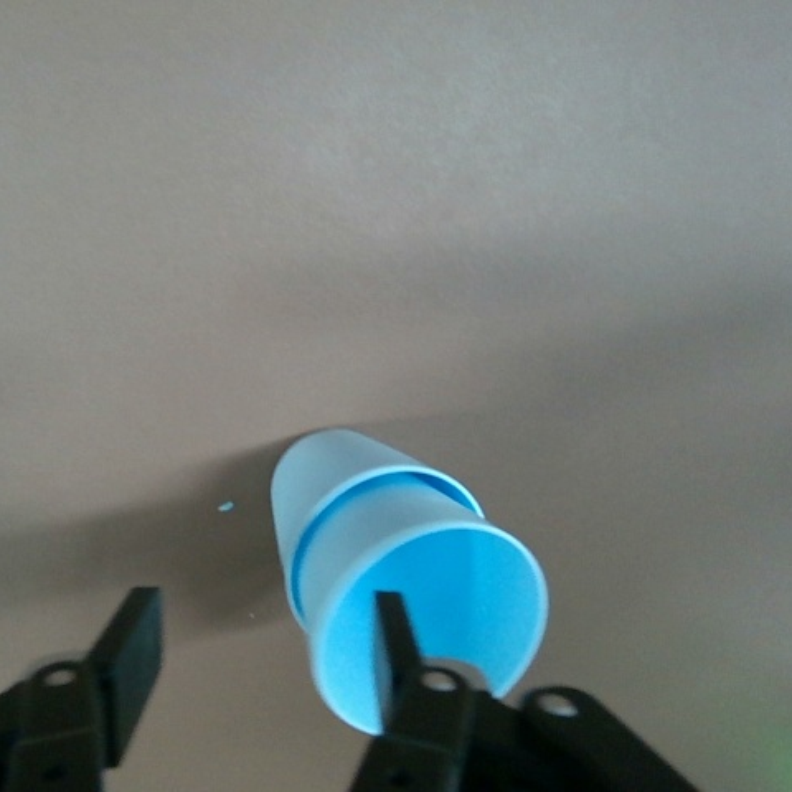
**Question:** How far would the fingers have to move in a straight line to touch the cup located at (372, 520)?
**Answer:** Around 53 mm to the cup located at (372, 520).

